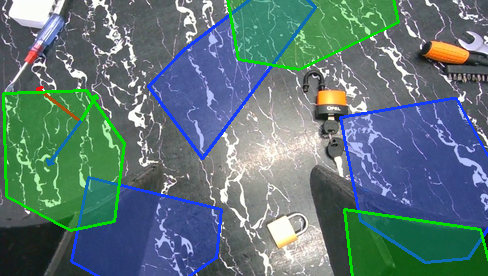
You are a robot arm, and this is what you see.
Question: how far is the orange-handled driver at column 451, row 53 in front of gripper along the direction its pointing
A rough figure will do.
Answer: 277 mm

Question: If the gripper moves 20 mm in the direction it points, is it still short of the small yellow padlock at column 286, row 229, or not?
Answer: yes

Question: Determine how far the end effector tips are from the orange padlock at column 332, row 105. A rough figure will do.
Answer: 280 mm

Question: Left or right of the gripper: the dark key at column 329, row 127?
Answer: right

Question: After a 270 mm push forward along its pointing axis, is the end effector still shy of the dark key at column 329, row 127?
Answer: no

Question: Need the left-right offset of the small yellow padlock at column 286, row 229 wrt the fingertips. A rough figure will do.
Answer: right by 68 mm

